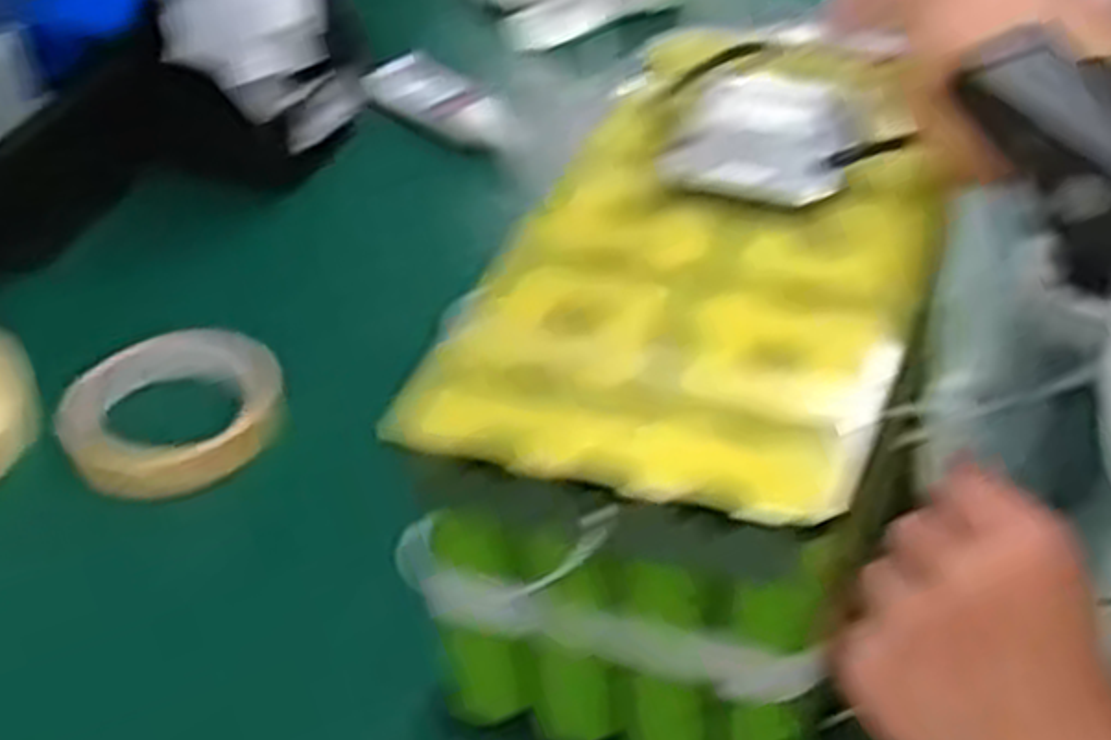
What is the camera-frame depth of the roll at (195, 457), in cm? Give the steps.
Opposite edges: (55, 414), (284, 414)
Real size parallel to the image plane ≈ 10.5 cm
Size in the image = 284 - 55 = 229 px
Focal length ≈ 1480 px
Distance from the camera = focal length * real size / size in the image = 1480 * 10.5 / 229 = 67.9 cm
